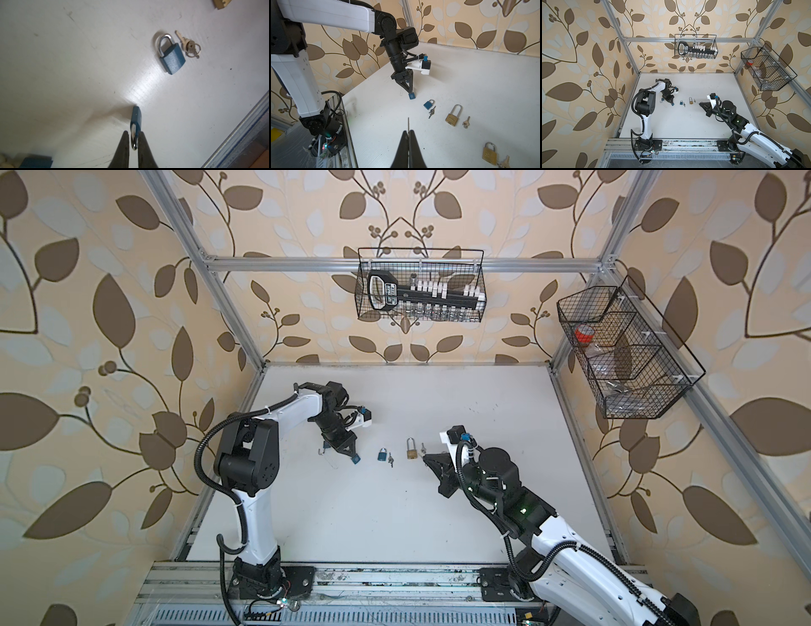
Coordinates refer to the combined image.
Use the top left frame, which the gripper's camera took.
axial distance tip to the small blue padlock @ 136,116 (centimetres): 1.6
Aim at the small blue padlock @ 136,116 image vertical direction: up
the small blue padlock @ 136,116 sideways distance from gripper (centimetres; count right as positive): +0.4
